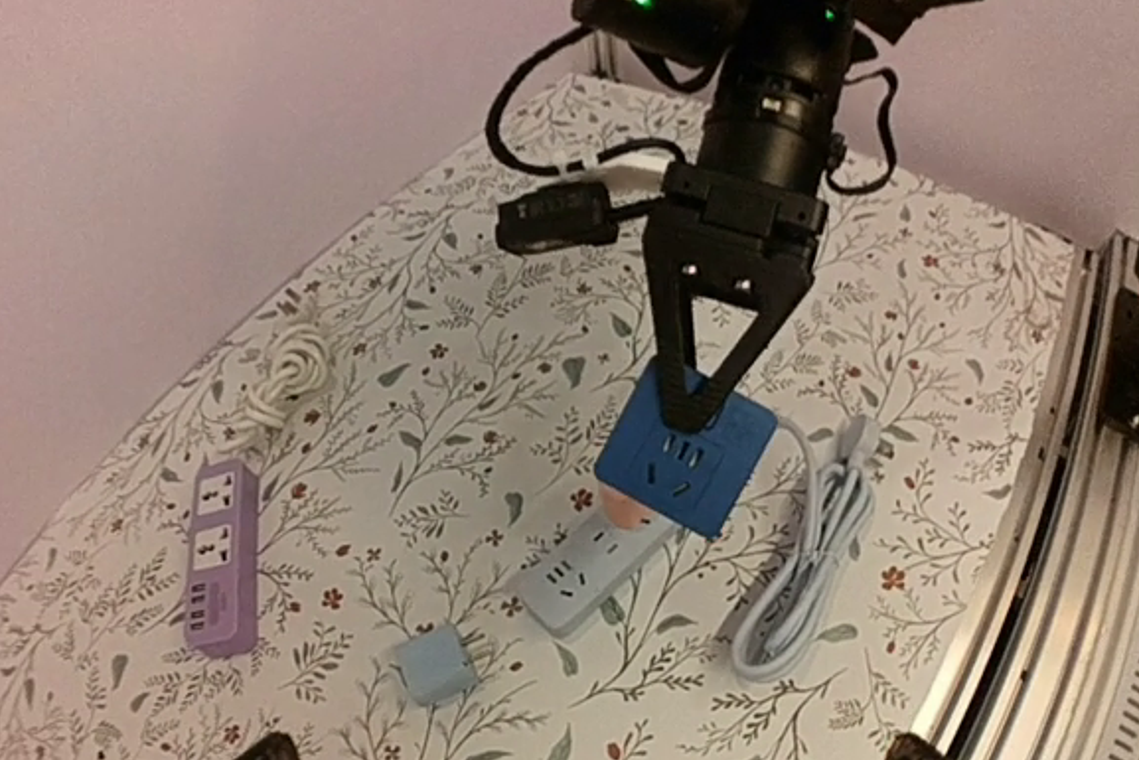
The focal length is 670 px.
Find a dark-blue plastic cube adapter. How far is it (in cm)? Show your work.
Pixel: (680, 458)
Opposite edges: (621, 411), (747, 481)
Apparent size = √((747 − 621)² + (481 − 411)²) = 144 px
Actual size ≈ 5.8 cm
Distance = focal length × actual size ÷ apparent size = 670 × 5.8 ÷ 144 = 27.0 cm
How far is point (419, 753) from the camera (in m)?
0.391
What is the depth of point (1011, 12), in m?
0.510
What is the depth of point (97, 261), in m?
0.476
